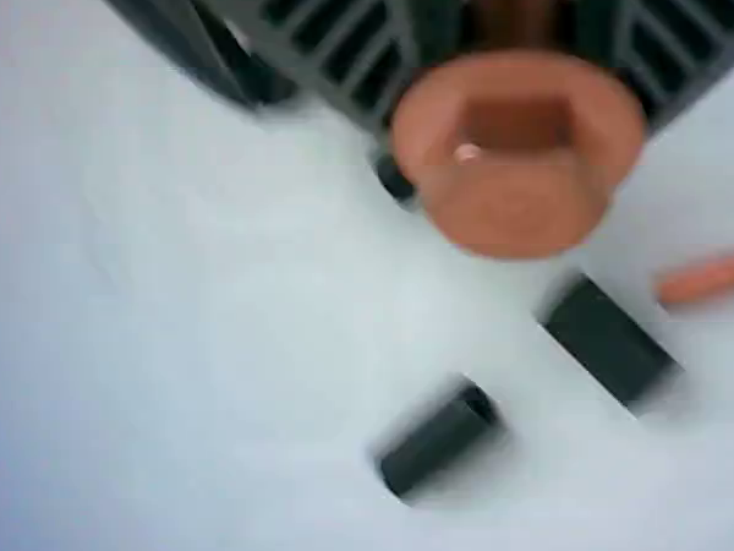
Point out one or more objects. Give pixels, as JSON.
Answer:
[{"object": "held bolt", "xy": [513, 149]}]

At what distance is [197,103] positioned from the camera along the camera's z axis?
0.322 meters

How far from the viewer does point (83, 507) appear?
0.931 feet

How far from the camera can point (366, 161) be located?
0.339m

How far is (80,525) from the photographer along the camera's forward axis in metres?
0.282

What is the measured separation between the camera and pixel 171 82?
1.052 feet
